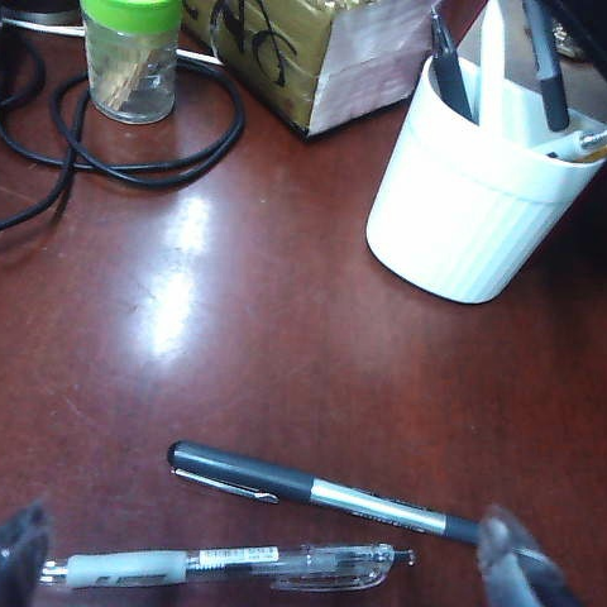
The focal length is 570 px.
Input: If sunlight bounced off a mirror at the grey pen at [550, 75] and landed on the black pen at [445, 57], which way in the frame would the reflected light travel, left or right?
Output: Left
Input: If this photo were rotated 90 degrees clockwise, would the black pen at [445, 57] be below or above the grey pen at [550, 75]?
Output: Above
